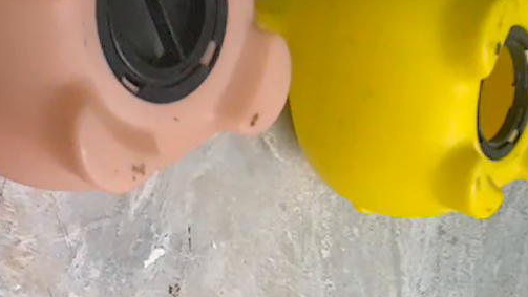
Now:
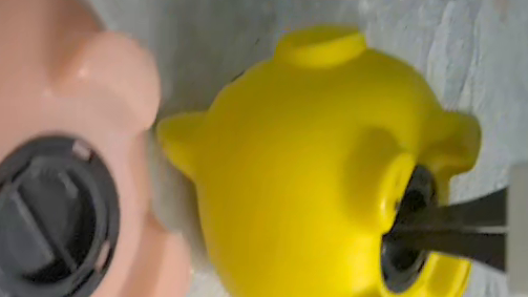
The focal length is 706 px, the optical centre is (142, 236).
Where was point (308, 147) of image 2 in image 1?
out of view
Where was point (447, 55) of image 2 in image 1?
out of view
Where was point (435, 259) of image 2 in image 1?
out of view
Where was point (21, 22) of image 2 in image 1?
out of view
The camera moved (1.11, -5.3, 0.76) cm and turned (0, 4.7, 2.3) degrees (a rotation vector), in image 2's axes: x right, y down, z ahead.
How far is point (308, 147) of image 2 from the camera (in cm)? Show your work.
Match in image 1: out of view, so can't triangulate
Depth ≈ 25.4 cm
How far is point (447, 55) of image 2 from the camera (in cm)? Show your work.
Match in image 1: out of view, so can't triangulate
Depth ≈ 45.1 cm
